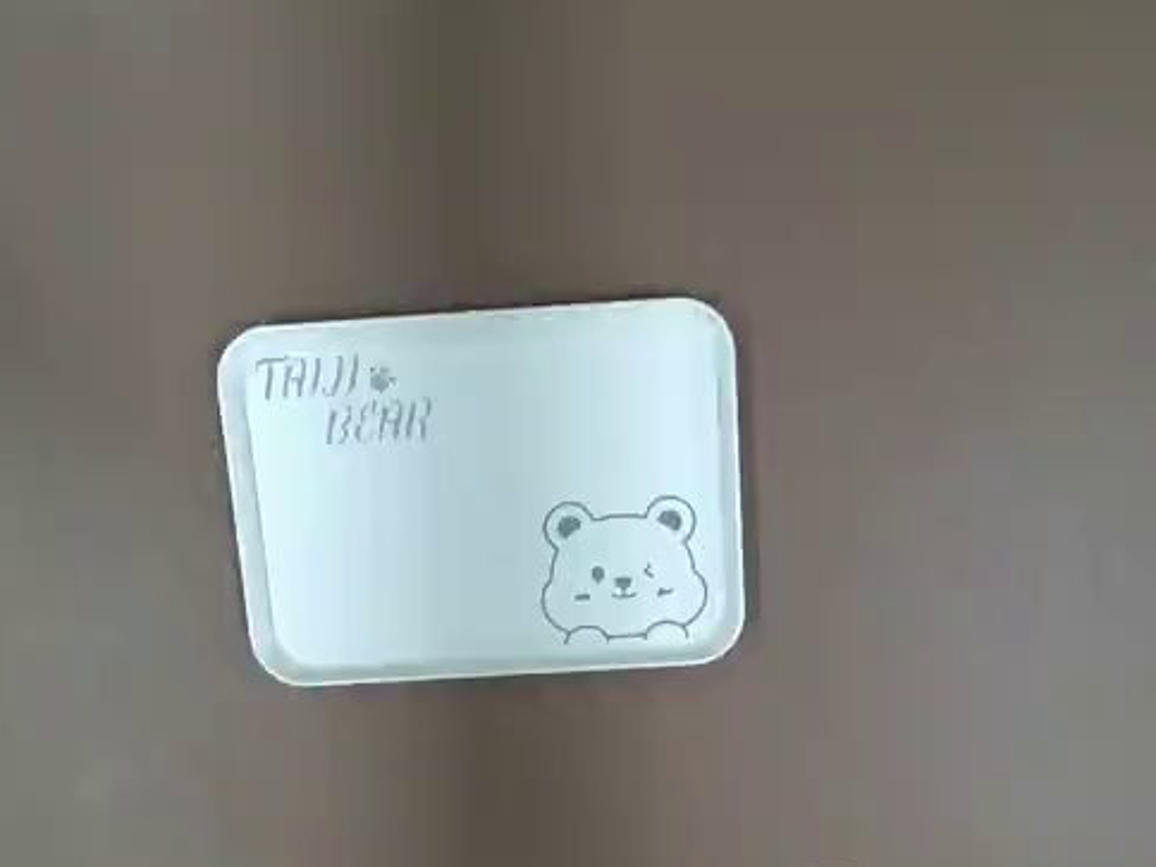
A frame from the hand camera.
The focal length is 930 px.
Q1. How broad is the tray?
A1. Something like 0.312 m.

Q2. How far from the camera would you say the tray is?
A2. 0.564 m.

